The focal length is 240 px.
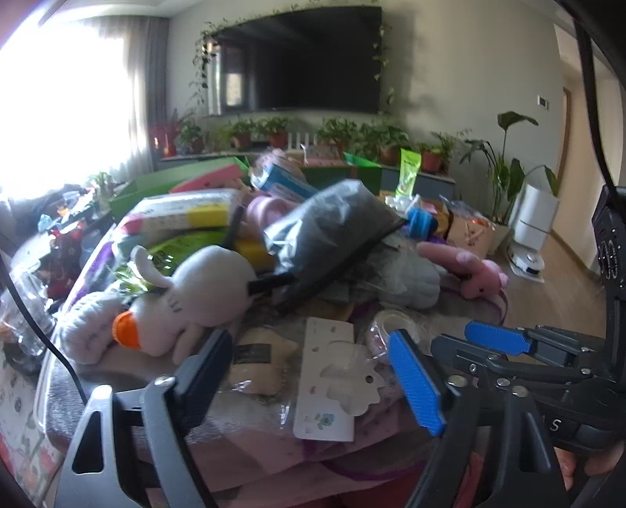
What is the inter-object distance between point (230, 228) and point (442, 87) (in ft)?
6.08

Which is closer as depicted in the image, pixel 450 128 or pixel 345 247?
pixel 345 247

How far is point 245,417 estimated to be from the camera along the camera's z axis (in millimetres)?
134

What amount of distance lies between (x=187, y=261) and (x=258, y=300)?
70mm

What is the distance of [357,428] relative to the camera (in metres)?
0.16

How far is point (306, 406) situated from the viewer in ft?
0.46

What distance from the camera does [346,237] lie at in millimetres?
206

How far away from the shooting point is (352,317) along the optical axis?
0.21 m

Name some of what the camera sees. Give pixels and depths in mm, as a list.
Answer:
- grey zip pouch [328,234]: 199 mm
- white plush duck [187,304]: 153 mm
- white card [330,385]: 153 mm

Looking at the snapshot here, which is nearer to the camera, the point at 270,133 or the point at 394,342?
the point at 394,342

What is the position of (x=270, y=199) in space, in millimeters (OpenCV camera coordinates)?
(-43, -70, 241)

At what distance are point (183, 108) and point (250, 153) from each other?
117.7 centimetres

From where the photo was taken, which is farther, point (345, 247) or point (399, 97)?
point (399, 97)

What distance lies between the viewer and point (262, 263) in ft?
0.76

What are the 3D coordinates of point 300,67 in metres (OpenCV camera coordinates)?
(-0.084, -1.503, 1.353)

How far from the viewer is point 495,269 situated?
0.21 m

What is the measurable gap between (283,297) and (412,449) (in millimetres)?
184

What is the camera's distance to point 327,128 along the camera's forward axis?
142.9 cm
